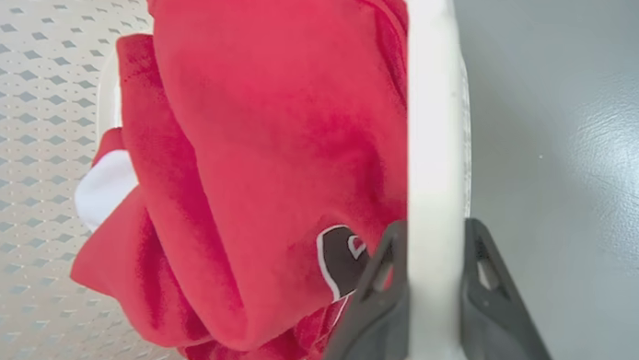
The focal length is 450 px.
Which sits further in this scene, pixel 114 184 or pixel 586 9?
pixel 586 9

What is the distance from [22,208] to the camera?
26.7 cm

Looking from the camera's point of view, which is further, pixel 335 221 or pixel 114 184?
pixel 114 184

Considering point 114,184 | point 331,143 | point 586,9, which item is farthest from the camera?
point 586,9

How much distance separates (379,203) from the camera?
0.140 metres

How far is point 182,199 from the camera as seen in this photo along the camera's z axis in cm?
16.4

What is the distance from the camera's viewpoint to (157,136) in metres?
0.168

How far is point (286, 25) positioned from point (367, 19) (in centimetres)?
2.6

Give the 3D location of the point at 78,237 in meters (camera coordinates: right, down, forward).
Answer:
(-0.128, 0.031, 0.272)

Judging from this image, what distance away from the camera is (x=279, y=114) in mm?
147

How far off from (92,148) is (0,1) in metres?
0.081

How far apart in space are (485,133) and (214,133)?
24.9 centimetres

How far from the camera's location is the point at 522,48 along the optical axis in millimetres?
319

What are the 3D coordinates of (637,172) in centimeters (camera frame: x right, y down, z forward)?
(22.4, -0.6, 28.3)

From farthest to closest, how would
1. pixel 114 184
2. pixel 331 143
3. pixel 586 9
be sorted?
pixel 586 9 > pixel 114 184 > pixel 331 143

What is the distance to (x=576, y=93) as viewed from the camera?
0.301 metres

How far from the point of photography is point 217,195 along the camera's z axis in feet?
0.489

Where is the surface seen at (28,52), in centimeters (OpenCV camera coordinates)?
(-14.4, -6.4, 25.8)

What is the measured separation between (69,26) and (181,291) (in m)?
0.162

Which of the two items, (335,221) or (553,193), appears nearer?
(335,221)

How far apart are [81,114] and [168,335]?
15.5 centimetres

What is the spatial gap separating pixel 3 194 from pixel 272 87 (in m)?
0.190

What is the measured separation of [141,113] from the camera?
0.557ft
